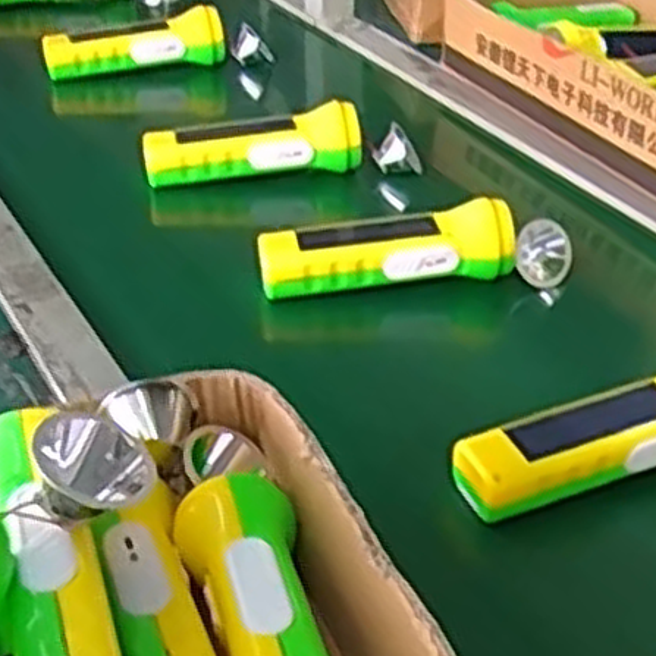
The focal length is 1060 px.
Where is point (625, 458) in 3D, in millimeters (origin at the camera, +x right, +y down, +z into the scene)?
(149, 65, 521)

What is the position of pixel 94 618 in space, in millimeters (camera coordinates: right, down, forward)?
(-77, 96, 345)

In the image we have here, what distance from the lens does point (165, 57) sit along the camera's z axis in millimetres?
1014

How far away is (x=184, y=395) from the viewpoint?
468mm

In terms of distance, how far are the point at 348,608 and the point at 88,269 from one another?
435mm

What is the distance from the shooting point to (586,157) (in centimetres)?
84.7

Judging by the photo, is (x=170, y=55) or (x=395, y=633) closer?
(x=395, y=633)

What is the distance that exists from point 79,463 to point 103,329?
0.333m

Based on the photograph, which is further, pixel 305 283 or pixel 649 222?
pixel 649 222

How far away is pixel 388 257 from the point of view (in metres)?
0.679

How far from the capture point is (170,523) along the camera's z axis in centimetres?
44.3

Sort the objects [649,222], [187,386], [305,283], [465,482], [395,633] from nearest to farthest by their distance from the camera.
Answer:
[395,633] < [187,386] < [465,482] < [305,283] < [649,222]

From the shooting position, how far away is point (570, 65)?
0.839 m

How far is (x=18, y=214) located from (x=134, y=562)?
0.426 metres

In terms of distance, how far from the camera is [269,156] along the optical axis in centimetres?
80.8

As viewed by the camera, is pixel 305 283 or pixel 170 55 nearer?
pixel 305 283

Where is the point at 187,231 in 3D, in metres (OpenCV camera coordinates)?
(-0.111, -0.076, 0.840)

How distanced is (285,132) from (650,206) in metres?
0.280

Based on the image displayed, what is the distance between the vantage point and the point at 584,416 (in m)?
0.527

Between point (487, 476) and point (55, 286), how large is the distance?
0.326 m

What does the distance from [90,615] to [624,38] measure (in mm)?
779

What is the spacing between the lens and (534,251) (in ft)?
2.323

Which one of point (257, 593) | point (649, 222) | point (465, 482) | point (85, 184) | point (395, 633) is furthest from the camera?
point (85, 184)
